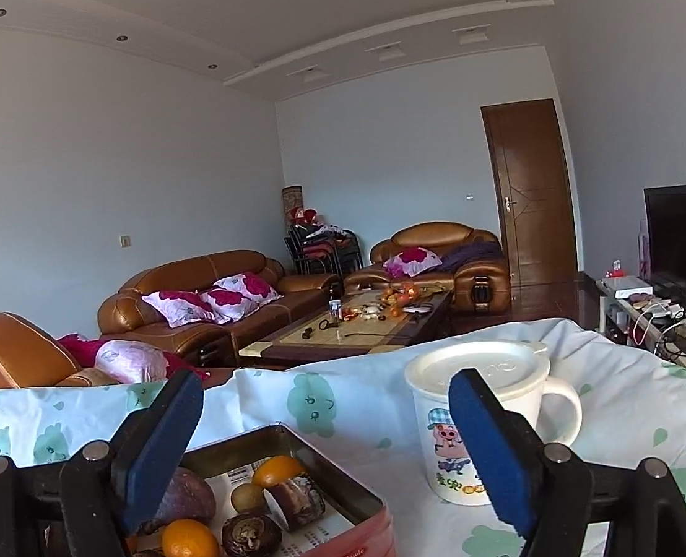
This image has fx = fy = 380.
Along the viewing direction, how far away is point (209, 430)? 1.0 feet
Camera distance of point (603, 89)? 7.1 feet
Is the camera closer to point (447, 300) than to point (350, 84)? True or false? true
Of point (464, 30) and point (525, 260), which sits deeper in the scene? point (525, 260)
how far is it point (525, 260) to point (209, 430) 14.2 feet
